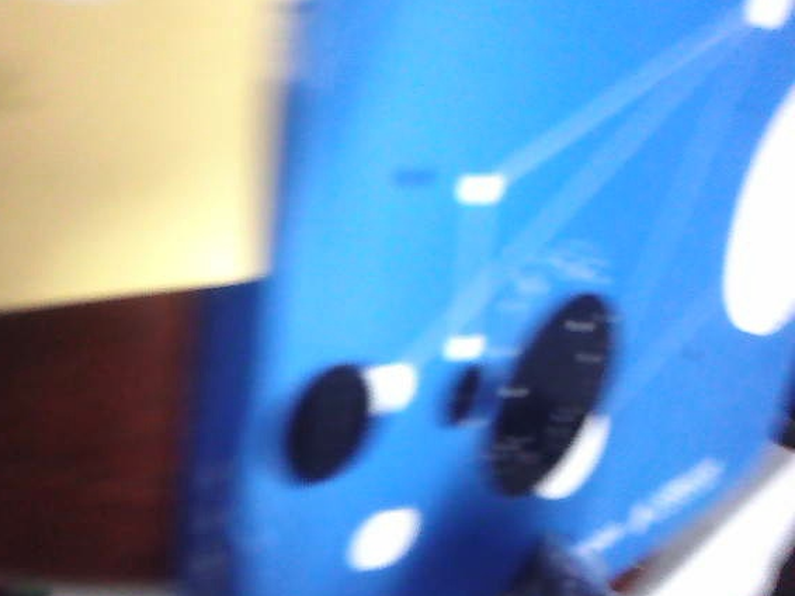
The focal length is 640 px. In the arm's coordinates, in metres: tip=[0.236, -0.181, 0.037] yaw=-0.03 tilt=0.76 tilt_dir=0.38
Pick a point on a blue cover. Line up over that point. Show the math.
Blue cover: at (486, 242)
Spot straight below the gripper: (295, 555)
Offset right in the picture ~ 0.006 m
Offset up in the picture ~ 0.049 m
Picture right, in the arm's axes = (cos(yaw), sin(yaw)) = (cos(-0.03), sin(-0.03)) = (1.000, -0.030)
Picture up, in the arm's axes = (-sin(yaw), cos(yaw)) = (0.030, 1.000)
Move = offset right * picture right + offset up * picture up = 0.006 * (1.000, -0.030) + 0.049 * (0.030, 1.000) = (0.007, 0.049) m
Goal = tip + move = (0.236, -0.181) + (0.007, 0.049) = (0.243, -0.132) m
Distance to move = sqrt(0.007**2 + 0.049**2) = 0.049 m
Lined up before moving (within 0.02 m)? 0.049 >= 0.02, so no
